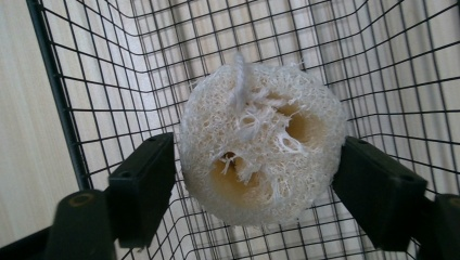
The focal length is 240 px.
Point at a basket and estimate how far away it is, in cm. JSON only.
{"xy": [129, 51], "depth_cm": 16.3}
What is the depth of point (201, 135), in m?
0.067
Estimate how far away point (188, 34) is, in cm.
16.1
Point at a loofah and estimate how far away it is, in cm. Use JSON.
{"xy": [263, 125], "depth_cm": 6.8}
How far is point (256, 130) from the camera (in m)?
0.068
